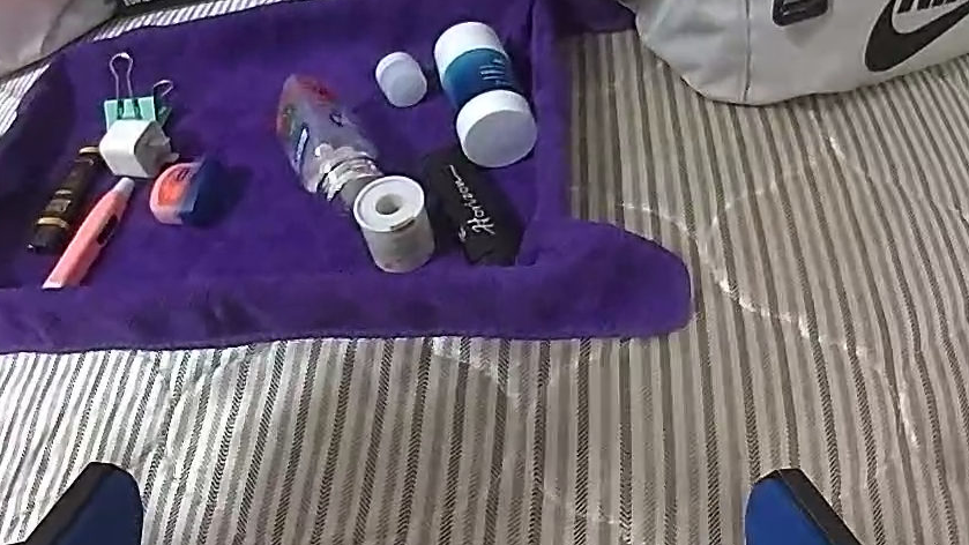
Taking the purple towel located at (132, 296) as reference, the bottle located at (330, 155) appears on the right side in the photo.
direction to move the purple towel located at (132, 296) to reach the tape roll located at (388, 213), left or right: right
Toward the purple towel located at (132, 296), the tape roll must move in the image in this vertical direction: down.
